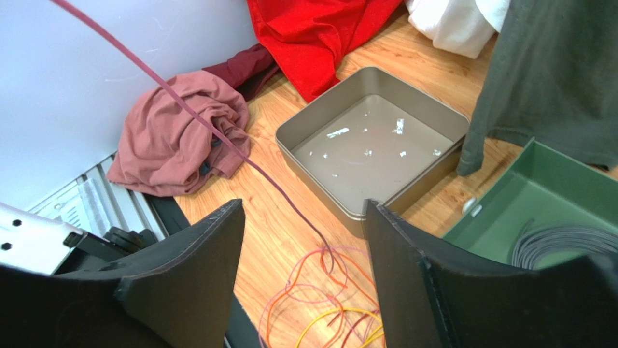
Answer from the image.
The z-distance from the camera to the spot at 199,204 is 46 centimeters.
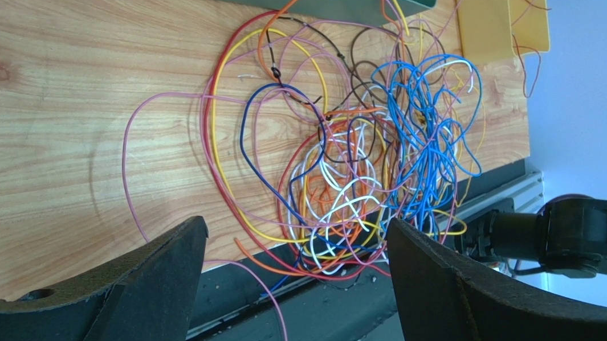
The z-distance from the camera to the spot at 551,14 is 69 centimeters.
